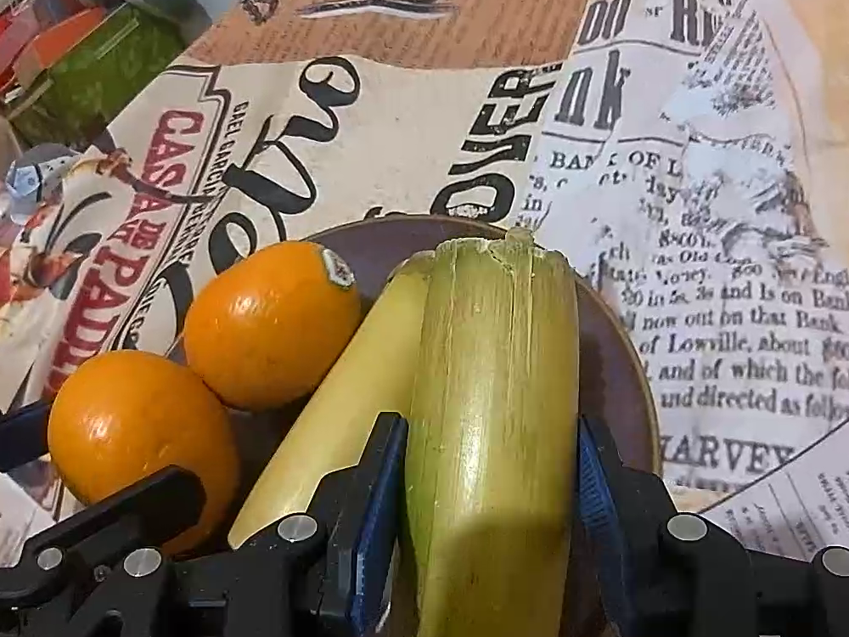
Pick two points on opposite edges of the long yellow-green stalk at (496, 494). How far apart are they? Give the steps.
Physical span ≈ 3.3 cm
Edges: (405, 486), (572, 502)
Span in pixels = sqrt((572 - 405)^2 + (502 - 486)^2) = 168 px
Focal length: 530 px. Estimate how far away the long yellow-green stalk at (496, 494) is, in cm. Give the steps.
Distance = focal length * physical span / span in pixels = 530 * 3.3 / 168 = 10.4 cm
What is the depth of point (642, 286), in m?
0.189
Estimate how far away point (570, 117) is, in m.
0.246
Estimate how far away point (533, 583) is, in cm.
9.0
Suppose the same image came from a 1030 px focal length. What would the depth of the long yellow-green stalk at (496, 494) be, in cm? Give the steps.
Distance = focal length * physical span / span in pixels = 1030 * 3.3 / 168 = 20.2 cm
